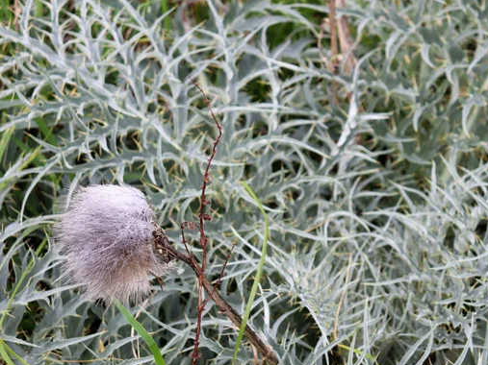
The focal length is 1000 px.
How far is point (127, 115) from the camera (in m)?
0.674
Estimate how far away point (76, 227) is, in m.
0.485
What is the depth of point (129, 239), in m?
0.472
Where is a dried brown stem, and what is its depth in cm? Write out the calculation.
Location: (224, 266)
Edge pixels: (216, 287), (234, 242)
Apparent size = √((234 − 216)² + (287 − 242)²) = 48 px
Actual size ≈ 2.6 cm
Depth = focal length × actual size ÷ apparent size = 1000 × 2.6 ÷ 48 = 54.2 cm
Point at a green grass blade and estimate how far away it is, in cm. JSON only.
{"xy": [256, 278], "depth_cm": 52.1}
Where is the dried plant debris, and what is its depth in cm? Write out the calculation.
Location: (109, 242)
Edge pixels: (93, 185), (125, 302)
Apparent size = √((125 − 93)² + (302 − 185)²) = 121 px
Actual size ≈ 5.8 cm
Depth = focal length × actual size ÷ apparent size = 1000 × 5.8 ÷ 121 = 47.9 cm
